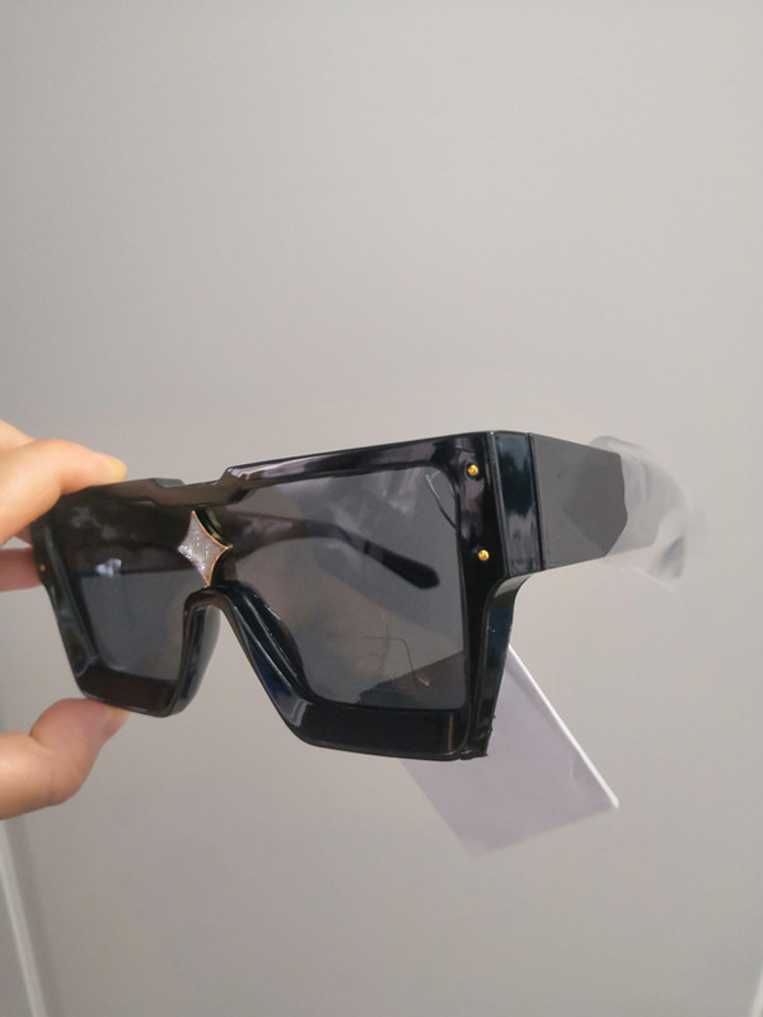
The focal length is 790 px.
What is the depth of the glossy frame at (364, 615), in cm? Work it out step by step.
Edge pixels: (48, 600), (627, 521)
Real size ≈ 16.4 cm
Apparent size = √((627 - 48)² + (600 - 521)²) = 584 px
Distance = focal length · real size / apparent size = 790 · 16.4 / 584 = 22.2 cm
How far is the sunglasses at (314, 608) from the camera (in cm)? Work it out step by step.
Edge pixels: (49, 601), (628, 519)
Real size ≈ 16.5 cm
Apparent size = √((628 - 49)² + (601 - 519)²) = 585 px
Distance = focal length · real size / apparent size = 790 · 16.5 / 585 = 22.3 cm
